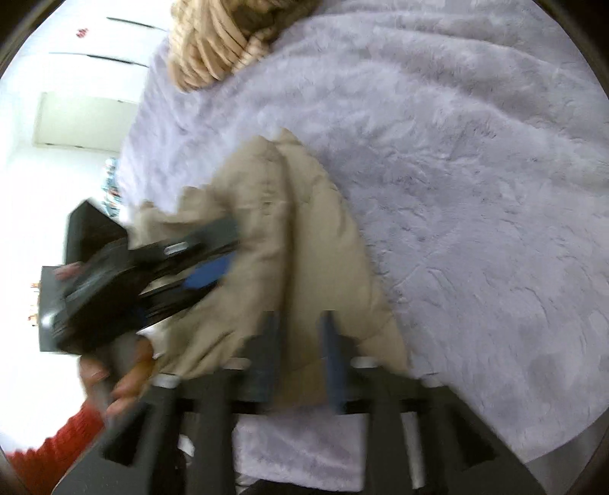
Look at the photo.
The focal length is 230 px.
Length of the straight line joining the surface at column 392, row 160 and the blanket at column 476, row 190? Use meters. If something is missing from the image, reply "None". 0.07
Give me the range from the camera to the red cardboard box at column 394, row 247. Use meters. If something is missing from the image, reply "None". None
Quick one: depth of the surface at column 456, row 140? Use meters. 0.13
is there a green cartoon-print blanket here no
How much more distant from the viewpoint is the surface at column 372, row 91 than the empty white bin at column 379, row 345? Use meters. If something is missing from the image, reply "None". None
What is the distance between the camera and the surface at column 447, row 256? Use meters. 0.14
